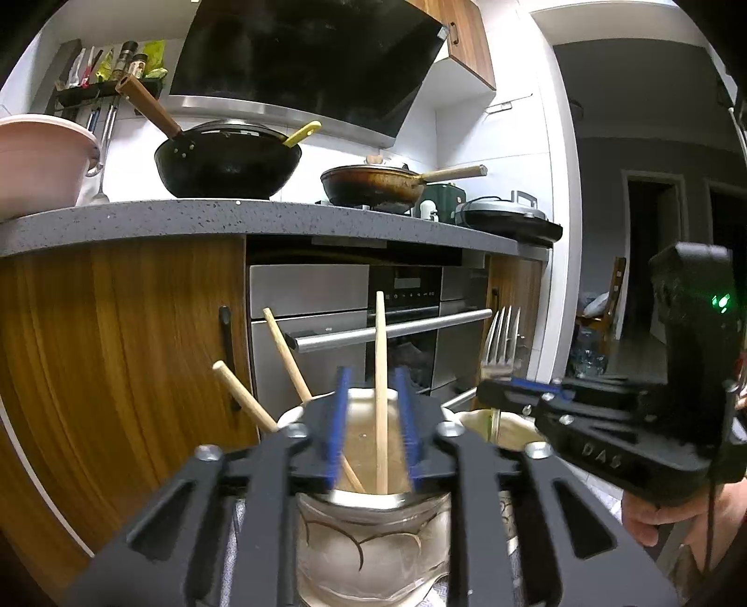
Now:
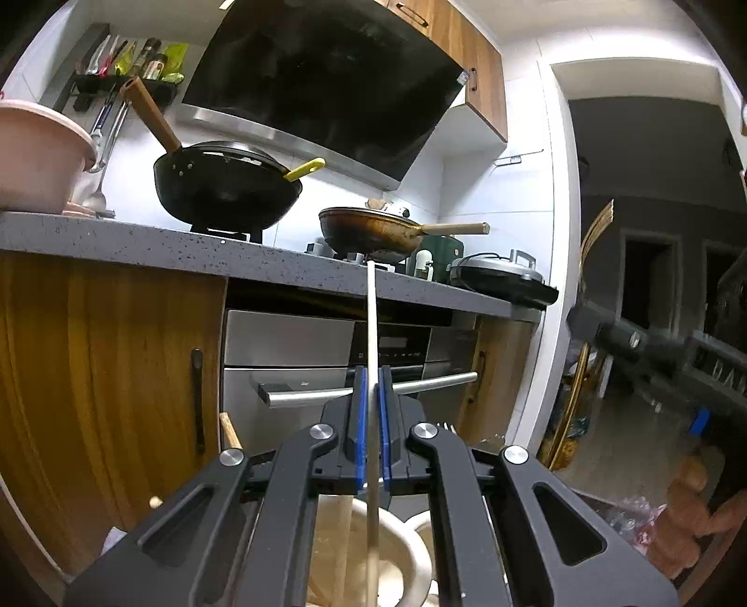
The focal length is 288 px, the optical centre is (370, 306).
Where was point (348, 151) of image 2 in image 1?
[339, 116]
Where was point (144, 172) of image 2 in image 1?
[144, 165]
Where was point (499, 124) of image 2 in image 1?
[485, 73]
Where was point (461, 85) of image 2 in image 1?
[442, 40]
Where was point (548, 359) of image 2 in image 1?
[560, 297]
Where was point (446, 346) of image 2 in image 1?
[458, 284]
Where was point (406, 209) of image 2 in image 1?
[405, 163]
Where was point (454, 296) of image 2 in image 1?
[461, 235]
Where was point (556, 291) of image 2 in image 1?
[560, 227]
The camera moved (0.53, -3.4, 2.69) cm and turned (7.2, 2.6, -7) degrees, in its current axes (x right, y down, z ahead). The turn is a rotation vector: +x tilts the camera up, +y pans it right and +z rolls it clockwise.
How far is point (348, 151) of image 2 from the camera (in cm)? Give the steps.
Same point in image 1: (339, 116)
Lens distortion: too large to triangulate
Depth by eye ≈ 94.0 cm
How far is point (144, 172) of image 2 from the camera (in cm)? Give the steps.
Same point in image 1: (144, 165)
Lens distortion: too large to triangulate
Depth by eye ≈ 59.9 cm
